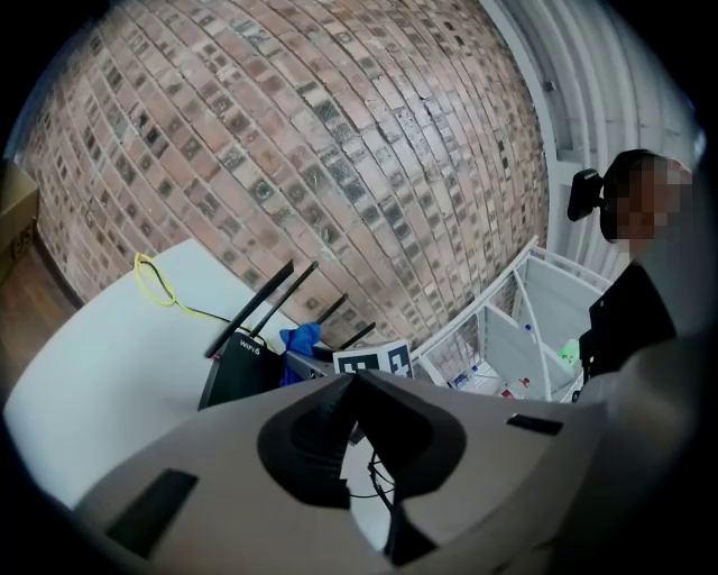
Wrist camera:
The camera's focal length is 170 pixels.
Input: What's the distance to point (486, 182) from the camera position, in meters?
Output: It's 0.542 meters away.
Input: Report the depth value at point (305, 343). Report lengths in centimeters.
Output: Around 29.7 centimeters.
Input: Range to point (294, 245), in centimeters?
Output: The depth is 44.8 centimeters.
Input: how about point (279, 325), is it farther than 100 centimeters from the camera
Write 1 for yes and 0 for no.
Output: 0
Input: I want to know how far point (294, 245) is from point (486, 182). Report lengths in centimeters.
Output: About 78.3 centimeters apart.
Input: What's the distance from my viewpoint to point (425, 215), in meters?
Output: It's about 0.530 meters away.
